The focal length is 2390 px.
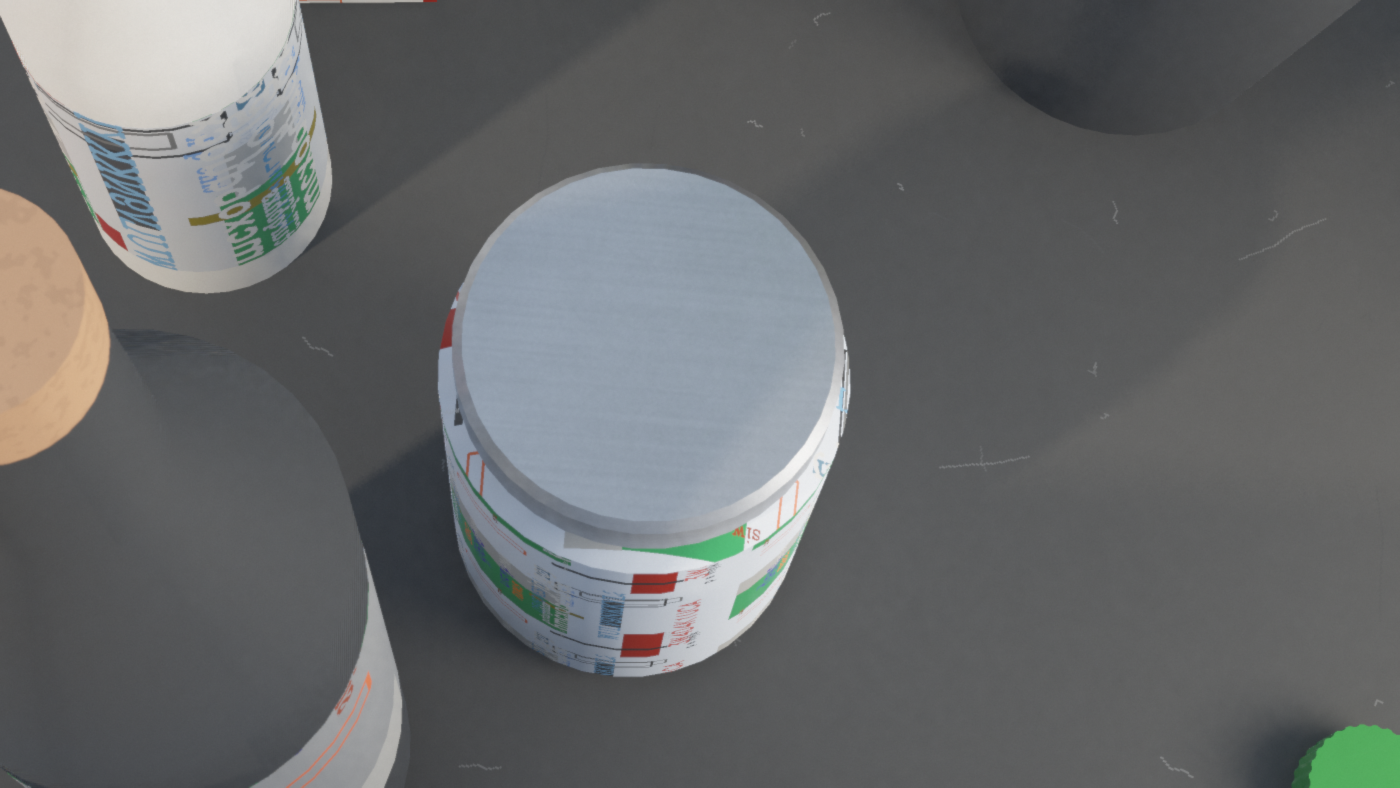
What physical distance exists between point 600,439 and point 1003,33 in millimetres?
198

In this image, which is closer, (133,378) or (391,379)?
(133,378)

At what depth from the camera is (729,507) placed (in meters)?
0.457

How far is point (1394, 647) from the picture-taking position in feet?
1.933

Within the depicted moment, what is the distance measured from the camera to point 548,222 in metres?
0.472

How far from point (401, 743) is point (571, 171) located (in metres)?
0.161

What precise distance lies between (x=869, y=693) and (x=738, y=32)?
0.586 ft

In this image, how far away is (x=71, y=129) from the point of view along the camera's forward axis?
1.698 feet

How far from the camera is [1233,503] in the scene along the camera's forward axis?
59.8 cm

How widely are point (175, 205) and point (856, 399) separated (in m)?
0.174

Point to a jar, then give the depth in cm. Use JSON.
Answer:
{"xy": [639, 414], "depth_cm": 46.1}

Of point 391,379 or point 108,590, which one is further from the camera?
point 391,379

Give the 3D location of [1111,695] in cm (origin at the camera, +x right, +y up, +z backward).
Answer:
(10.0, -7.3, -58.1)

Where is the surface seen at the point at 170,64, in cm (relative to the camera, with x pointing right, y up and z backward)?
(-10.8, 6.7, -48.5)

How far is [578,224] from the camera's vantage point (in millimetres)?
473

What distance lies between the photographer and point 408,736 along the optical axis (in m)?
0.558

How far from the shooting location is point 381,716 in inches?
18.82

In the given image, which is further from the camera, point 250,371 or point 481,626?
point 481,626
